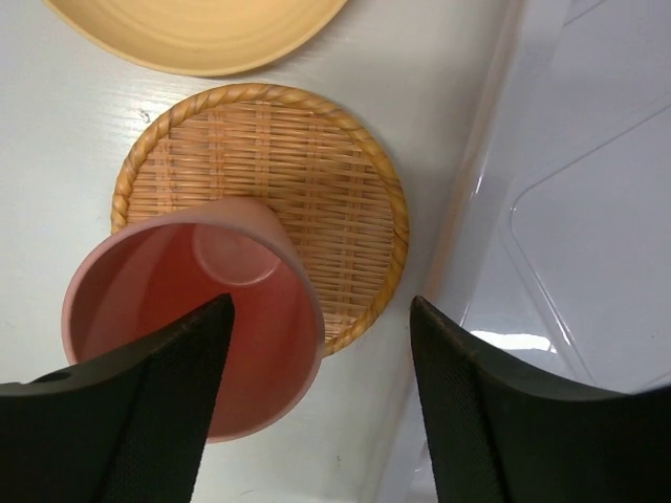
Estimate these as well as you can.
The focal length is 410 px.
- Suppose the arm on whichever side of the frame is closer handles the orange-tan plate at 187,37. Is that the right-side arm?
- no
- Could the gripper sweep through the whole left half of the photo and hit the salmon-pink cup?
- yes
- To move the salmon-pink cup to the centre of the picture, should it be slid right or left?
- right
